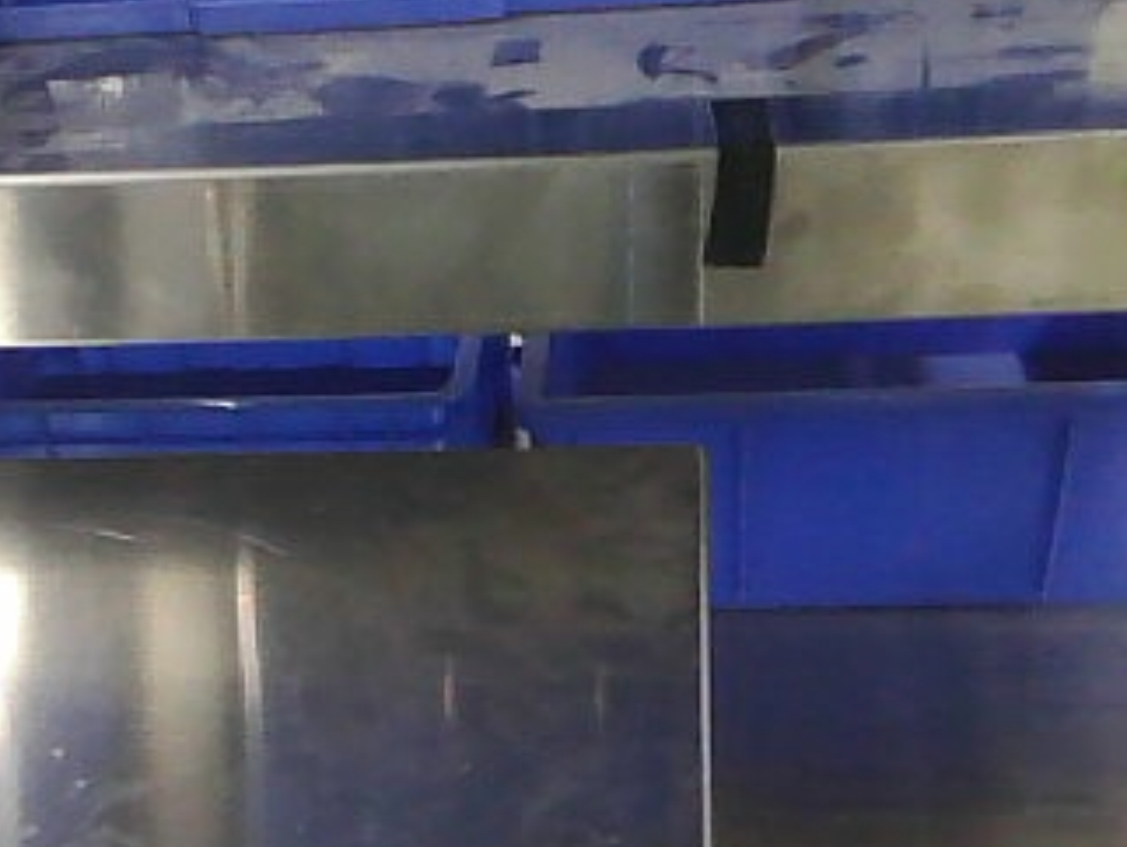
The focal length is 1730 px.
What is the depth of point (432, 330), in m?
0.54
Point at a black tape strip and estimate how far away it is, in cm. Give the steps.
Location: (740, 117)
Edge pixels: (737, 268), (745, 100)
Span in the image = sqrt((745 - 737)**2 + (268 - 100)**2) = 168 px
Physical span ~ 5.2 cm
Depth = focal length * physical span / span in the image = 1730 * 5.2 / 168 = 53.5 cm
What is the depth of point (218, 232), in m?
0.53
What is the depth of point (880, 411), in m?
1.02
